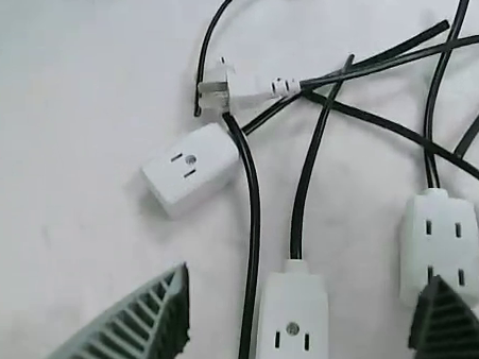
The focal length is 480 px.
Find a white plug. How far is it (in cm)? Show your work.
Pixel: (292, 347)
Opposite edges: (258, 325), (327, 327)
Apparent size = sqrt((327 - 258)**2 + (327 - 325)**2) = 69 px
Actual size ~ 2.8 cm
Distance from the camera = focal length * actual size / apparent size = 480 * 2.8 / 69 = 19.5 cm
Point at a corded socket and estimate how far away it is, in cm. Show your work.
Pixel: (186, 174)
Opposite edges: (155, 195), (233, 141)
Apparent size = sqrt((233 - 155)**2 + (195 - 141)**2) = 95 px
Actual size ~ 4.8 cm
Distance from the camera = focal length * actual size / apparent size = 480 * 4.8 / 95 = 24.3 cm
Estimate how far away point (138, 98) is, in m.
0.293
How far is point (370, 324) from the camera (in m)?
0.213
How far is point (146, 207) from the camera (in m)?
0.258
